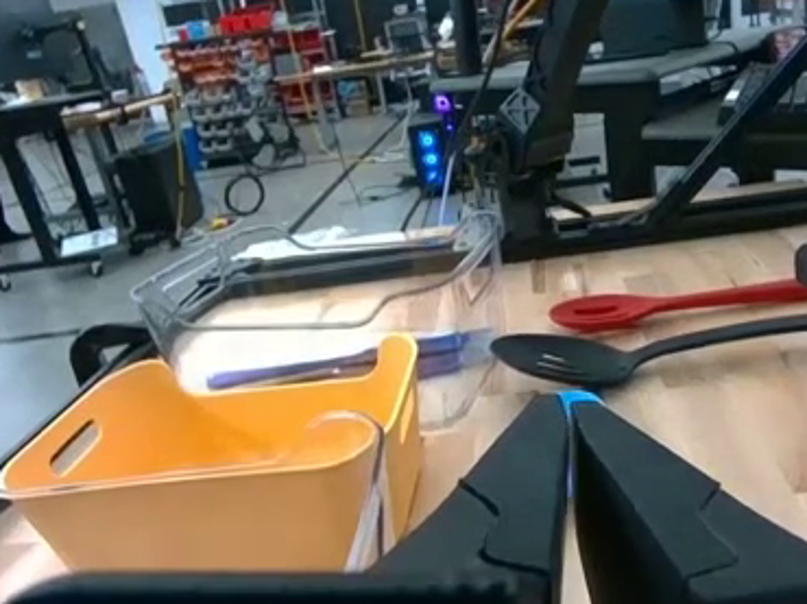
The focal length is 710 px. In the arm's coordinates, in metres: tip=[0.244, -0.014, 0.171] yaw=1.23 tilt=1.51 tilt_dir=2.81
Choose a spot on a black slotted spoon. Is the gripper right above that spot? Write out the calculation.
Black slotted spoon: pixel (555, 358)
Going straight down, the gripper lands: below the picture
Error right in the picture ≈ 0.000 m
Error up in the picture ≈ 0.357 m
Picture right, in the arm's axes = (cos(yaw), sin(yaw)) = (cos(1.23), sin(1.23)) = (0.334, 0.942)
Picture up, in the arm's axes = (-sin(yaw), cos(yaw)) = (-0.942, 0.334)
Move = error right * picture right + error up * picture up = 0.000 * (0.334, 0.942) + 0.357 * (-0.942, 0.334) = (-0.336, 0.119) m
New position = tip + move = (0.244, -0.014) + (-0.336, 0.119) = (-0.092, 0.105) m
Distance to move = sqrt((-0.336)^2 + 0.119^2) = 0.356 m
Lined up (within 0.02 m)? 0.356 >= 0.02, so no
